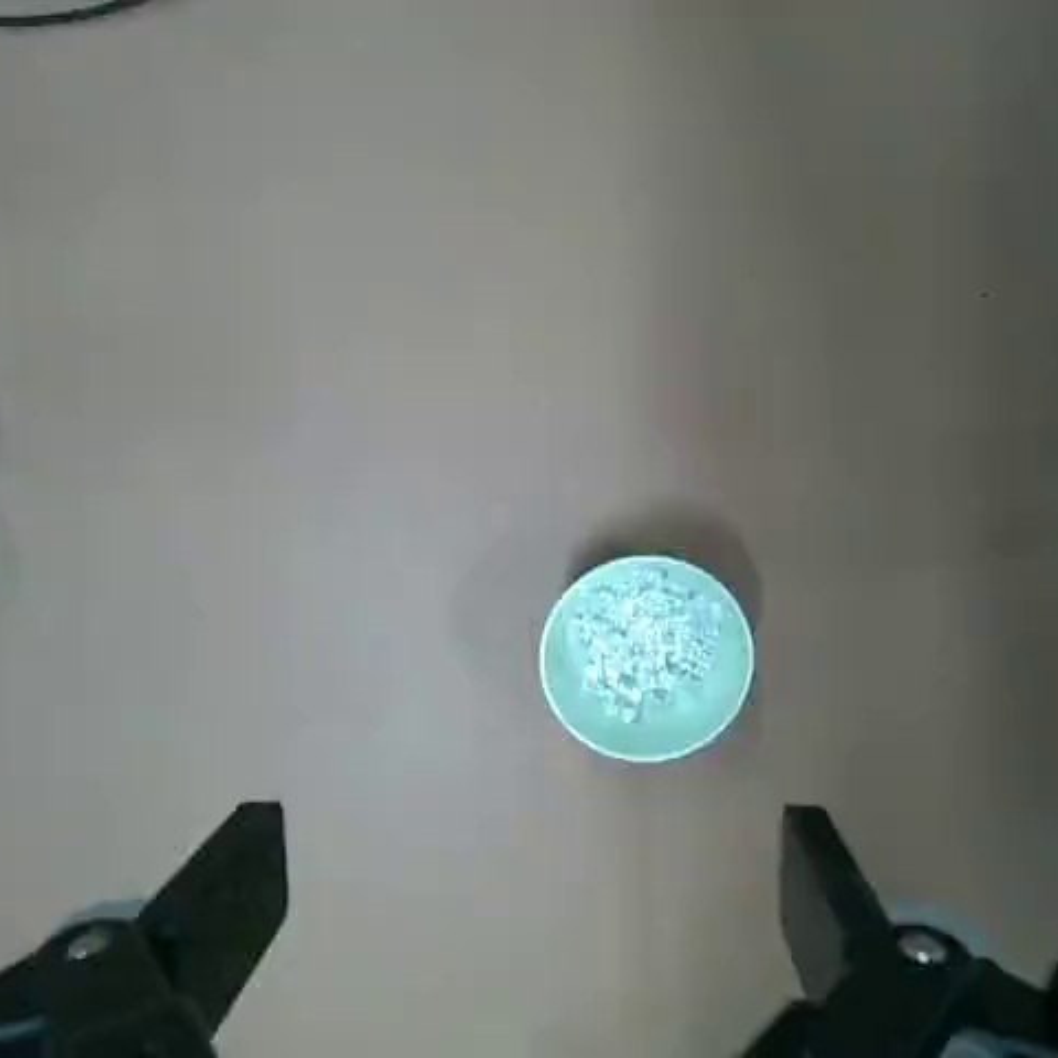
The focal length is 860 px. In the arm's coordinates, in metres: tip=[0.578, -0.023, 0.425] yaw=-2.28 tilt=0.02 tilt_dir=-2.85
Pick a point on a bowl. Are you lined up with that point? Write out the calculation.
Bowl: pixel (649, 660)
Going straight down, the gripper lands at: (572, 530)
Error right in the image ≈ 0.050 m
Error up in the image ≈ -0.085 m
Image right, in the arm's axes = (cos(yaw), sin(yaw)) = (cos(-2.28), sin(-2.28)) = (-0.651, -0.759)
Image up, in the arm's axes = (-sin(yaw), cos(yaw)) = (0.759, -0.651)
Move = error right * image right + error up * image up = 0.050 * (-0.651, -0.759) + (-0.085) * (0.759, -0.651) = (-0.097, 0.017) m
Goal = tip + move = (0.578, -0.023) + (-0.097, 0.017) = (0.481, -0.006) m
Length of the move = sqrt((-0.097)^2 + 0.017^2) = 0.098 m
Lined up (within 0.02 m)? 0.098 >= 0.02, so no
